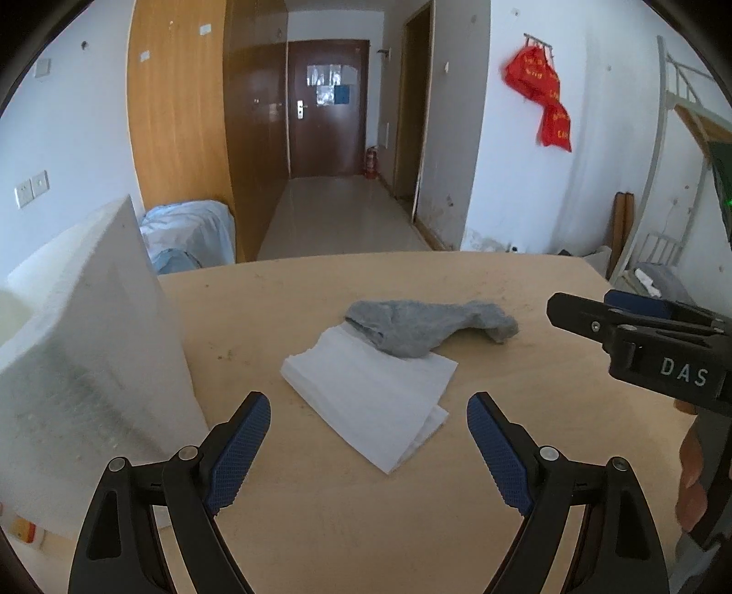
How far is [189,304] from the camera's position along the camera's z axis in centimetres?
29.2

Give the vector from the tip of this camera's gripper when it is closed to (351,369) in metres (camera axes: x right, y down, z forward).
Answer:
(-0.013, 0.007, 0.095)

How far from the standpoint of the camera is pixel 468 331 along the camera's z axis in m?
0.274

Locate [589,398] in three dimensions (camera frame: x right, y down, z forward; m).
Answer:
(0.221, 0.080, 0.208)

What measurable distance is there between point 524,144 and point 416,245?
3.534 ft

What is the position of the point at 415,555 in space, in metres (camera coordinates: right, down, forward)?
(0.029, 0.145, 0.125)

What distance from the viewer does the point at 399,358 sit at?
0.238m

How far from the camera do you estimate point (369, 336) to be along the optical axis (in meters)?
0.254

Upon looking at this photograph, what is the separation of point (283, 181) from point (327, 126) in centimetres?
100.8

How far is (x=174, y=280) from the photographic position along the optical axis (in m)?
0.331

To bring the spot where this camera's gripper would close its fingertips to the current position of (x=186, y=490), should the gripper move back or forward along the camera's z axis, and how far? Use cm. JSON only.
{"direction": "back", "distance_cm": 7.9}

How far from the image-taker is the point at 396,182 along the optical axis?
264.3cm

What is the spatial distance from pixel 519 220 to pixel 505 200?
0.618ft

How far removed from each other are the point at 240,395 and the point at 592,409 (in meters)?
0.324

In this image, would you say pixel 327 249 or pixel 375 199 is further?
pixel 375 199

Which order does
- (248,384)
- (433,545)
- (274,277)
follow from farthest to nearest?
(274,277) → (248,384) → (433,545)

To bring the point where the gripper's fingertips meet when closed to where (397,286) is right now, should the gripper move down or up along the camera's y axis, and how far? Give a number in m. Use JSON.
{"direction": "up", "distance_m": 0.072}

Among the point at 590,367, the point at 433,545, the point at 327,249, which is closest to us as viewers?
the point at 433,545

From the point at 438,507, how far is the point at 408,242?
2.021 m

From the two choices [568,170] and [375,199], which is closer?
[568,170]

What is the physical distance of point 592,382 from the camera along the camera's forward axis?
0.729 feet

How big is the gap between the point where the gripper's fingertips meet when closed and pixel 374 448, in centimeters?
7.4

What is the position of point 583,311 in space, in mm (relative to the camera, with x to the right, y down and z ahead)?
(106, -3, 108)

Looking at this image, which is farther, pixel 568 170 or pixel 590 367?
pixel 568 170

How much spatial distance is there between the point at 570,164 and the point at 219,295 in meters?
1.915

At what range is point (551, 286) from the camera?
1.146ft

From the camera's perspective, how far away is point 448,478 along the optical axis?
0.165 meters
